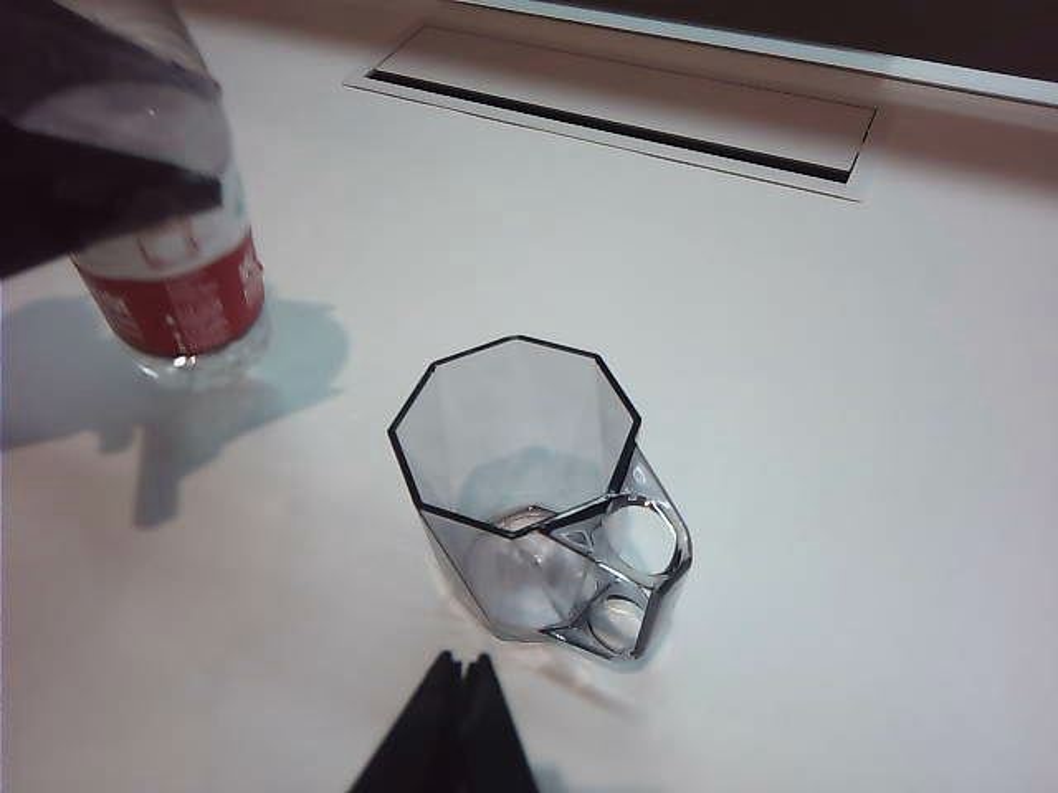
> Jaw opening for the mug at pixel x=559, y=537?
7.6 cm
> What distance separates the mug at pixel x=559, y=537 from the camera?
22.2 cm
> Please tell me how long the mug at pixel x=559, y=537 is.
13.2 cm
